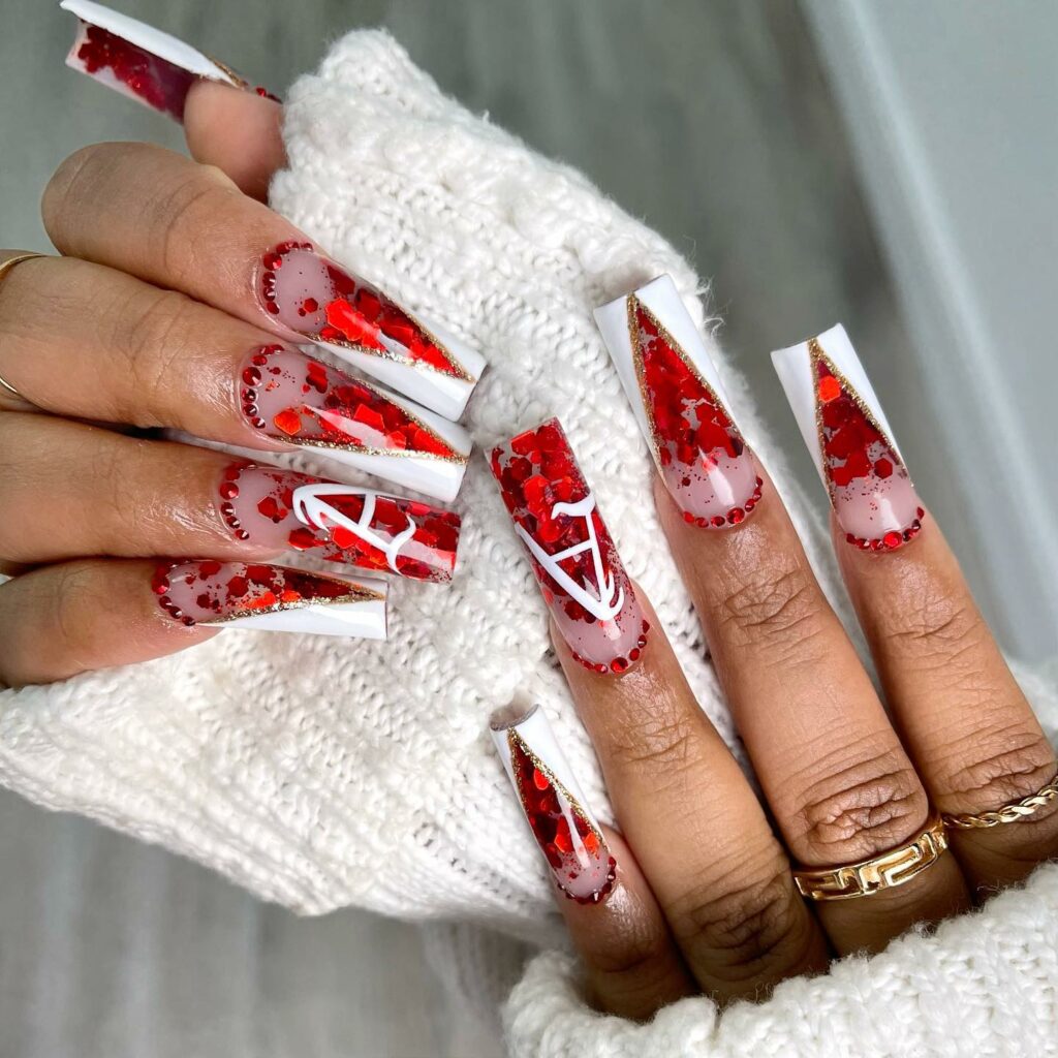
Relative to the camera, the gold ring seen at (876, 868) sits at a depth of 17.3 cm.
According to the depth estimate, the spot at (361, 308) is 16.8 cm from the camera.
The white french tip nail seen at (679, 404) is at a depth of 16.9 cm.
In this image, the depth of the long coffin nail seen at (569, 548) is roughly 16.8 cm.
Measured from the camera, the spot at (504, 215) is 17.5 cm away.
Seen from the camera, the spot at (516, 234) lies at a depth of 17.3 cm.
